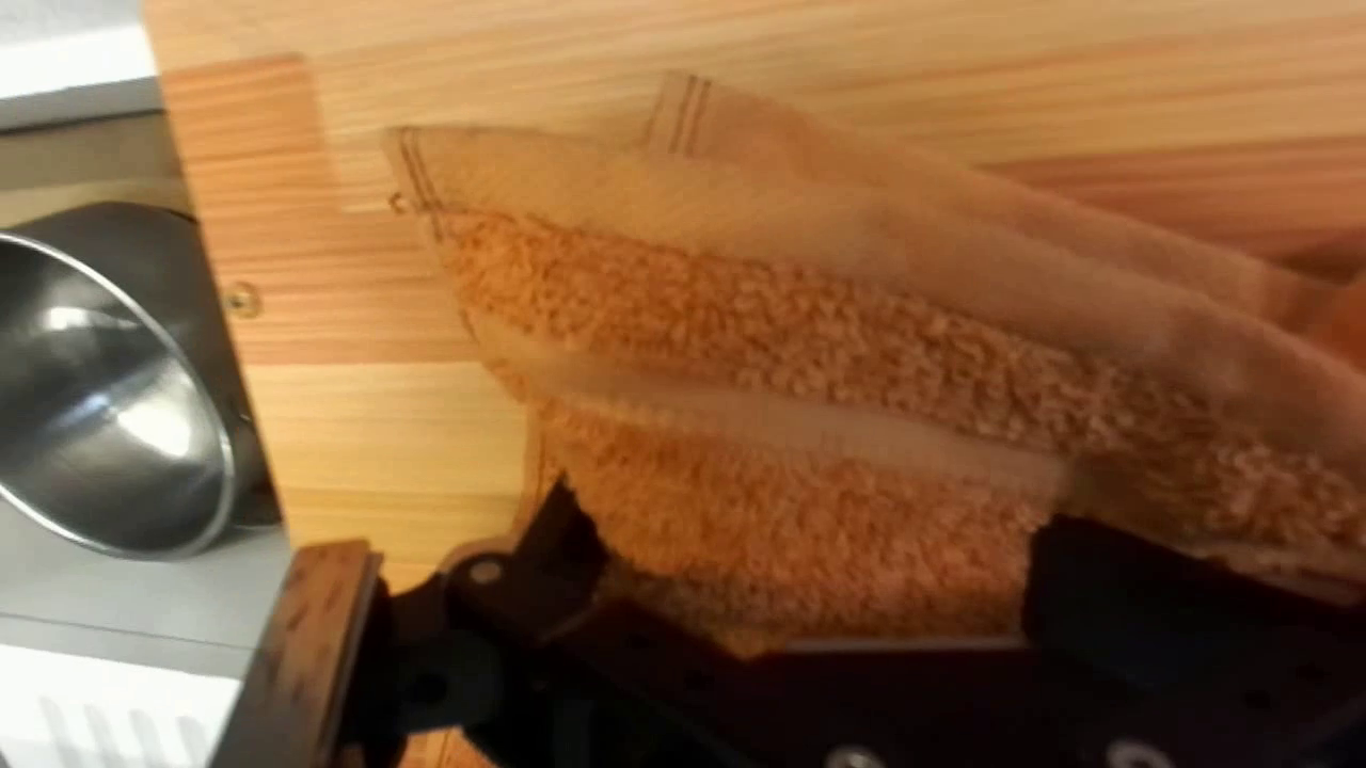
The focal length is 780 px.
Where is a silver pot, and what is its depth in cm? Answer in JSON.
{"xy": [130, 451], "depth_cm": 29.6}
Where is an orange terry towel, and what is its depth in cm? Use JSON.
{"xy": [841, 366], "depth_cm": 12.1}
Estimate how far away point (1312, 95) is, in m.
0.11
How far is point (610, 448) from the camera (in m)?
0.13
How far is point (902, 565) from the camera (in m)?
0.12
